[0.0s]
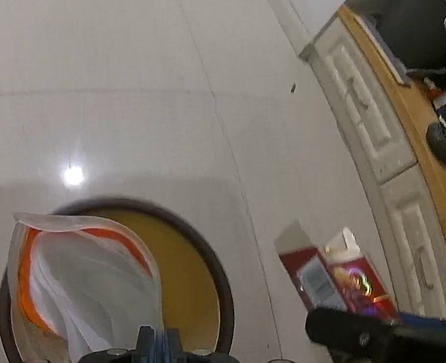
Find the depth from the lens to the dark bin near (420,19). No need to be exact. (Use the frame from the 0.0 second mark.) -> It's roughly 810 mm from the lens.
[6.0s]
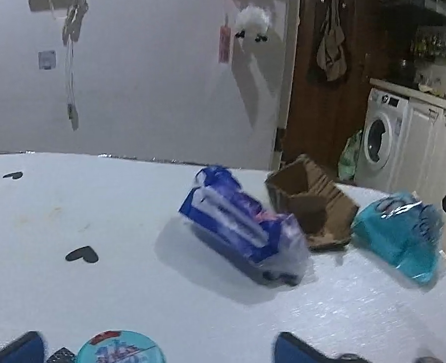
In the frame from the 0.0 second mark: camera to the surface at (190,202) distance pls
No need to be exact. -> Roughly 719 mm.
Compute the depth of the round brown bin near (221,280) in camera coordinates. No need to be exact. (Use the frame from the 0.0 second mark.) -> 389 mm, roughly.
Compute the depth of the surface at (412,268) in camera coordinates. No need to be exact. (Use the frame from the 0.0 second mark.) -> The depth is 812 mm.
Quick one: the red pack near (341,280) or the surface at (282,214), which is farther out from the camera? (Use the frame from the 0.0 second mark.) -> The surface at (282,214) is farther.
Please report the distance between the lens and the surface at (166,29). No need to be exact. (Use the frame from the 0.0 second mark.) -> Its depth is about 942 mm.
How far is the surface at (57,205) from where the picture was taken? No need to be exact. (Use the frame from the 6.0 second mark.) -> The surface at (57,205) sits about 348 mm away.
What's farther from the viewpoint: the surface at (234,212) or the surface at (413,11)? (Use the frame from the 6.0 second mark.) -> Probably the surface at (413,11).
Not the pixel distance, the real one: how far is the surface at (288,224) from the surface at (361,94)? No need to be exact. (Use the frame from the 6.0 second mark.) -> Best guess: 3052 mm.
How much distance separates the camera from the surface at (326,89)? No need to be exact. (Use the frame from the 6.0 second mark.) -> 2966 mm from the camera.
